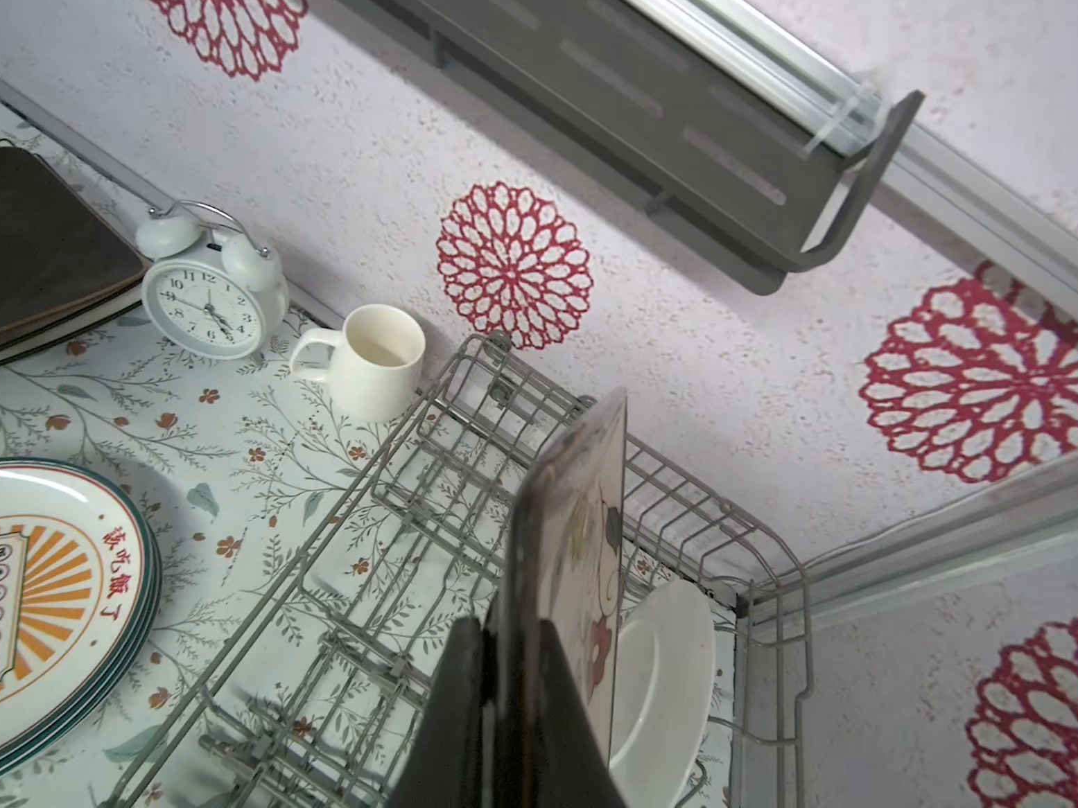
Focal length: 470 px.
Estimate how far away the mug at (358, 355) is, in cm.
45.8
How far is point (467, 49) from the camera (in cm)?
24.8
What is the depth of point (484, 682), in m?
0.08
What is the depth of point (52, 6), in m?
0.50
